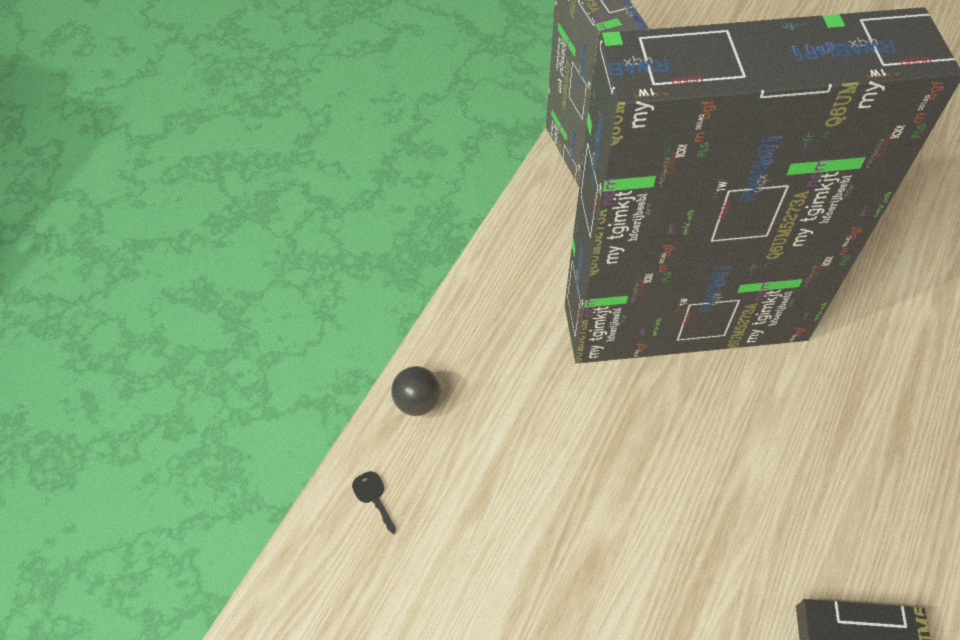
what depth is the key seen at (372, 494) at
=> 67.7 centimetres
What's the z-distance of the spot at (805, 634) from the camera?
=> 60.7 centimetres
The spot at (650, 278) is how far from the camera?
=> 64.2 centimetres
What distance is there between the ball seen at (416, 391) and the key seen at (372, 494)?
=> 8.5 centimetres
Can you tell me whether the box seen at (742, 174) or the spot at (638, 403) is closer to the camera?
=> the box seen at (742, 174)
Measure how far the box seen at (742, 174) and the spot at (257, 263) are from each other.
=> 122.5 centimetres
